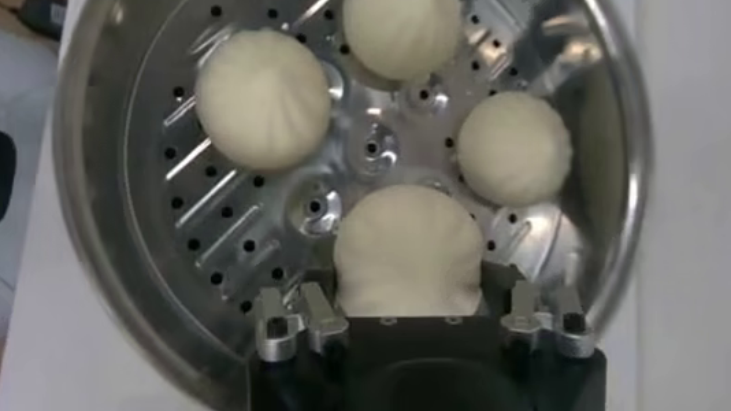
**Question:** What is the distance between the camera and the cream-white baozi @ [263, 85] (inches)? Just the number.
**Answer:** 8.8

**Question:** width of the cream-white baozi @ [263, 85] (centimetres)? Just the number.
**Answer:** 6.9

